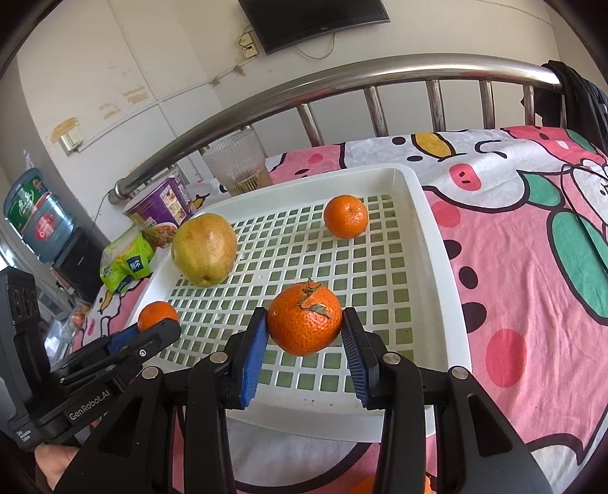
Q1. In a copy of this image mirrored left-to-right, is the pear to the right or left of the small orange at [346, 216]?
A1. right

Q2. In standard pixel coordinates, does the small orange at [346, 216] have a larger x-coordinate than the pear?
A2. yes

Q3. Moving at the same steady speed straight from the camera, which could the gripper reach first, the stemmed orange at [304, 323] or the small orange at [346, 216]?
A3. the stemmed orange

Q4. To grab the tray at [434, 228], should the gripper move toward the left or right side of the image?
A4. right

